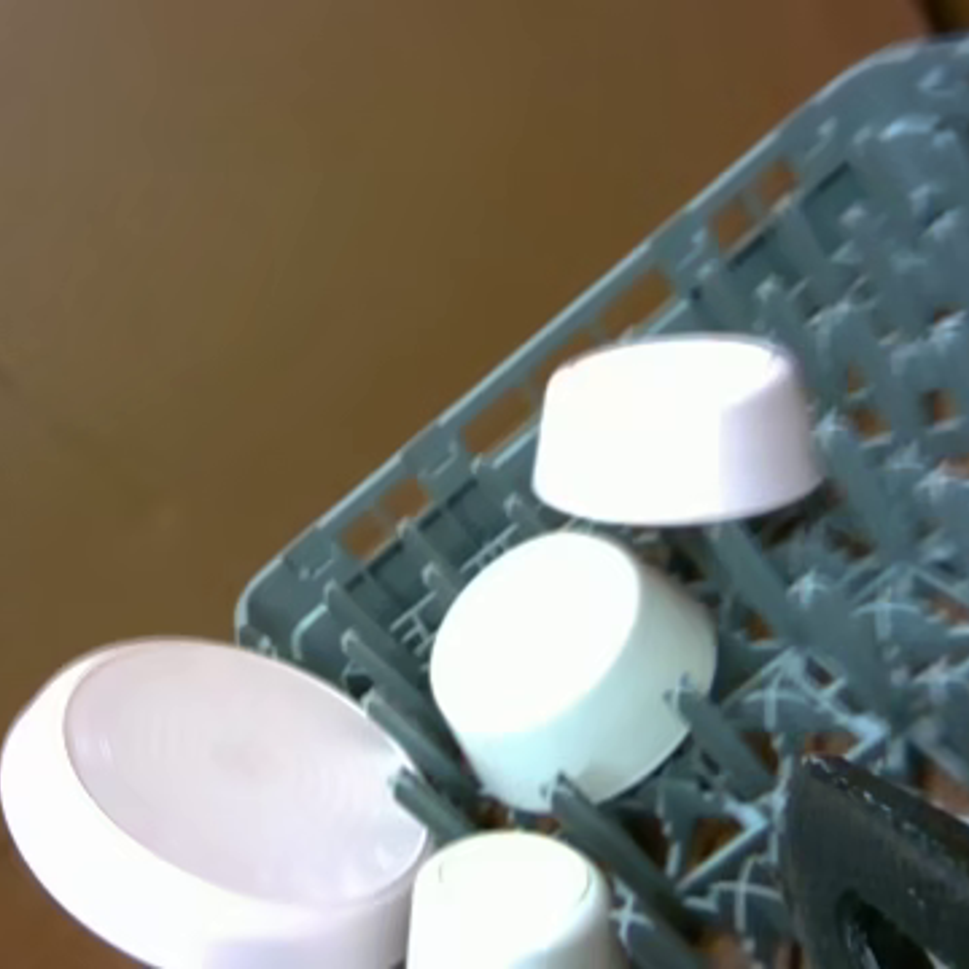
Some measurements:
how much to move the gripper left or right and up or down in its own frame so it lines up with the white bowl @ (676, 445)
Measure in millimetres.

115 mm right and 53 mm down

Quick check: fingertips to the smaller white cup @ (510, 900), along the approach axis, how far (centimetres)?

10.4 cm

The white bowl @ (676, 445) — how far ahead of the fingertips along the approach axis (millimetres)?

233 mm

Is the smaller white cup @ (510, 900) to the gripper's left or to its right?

right

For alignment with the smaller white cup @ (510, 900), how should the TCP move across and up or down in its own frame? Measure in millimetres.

40 mm right and 140 mm down

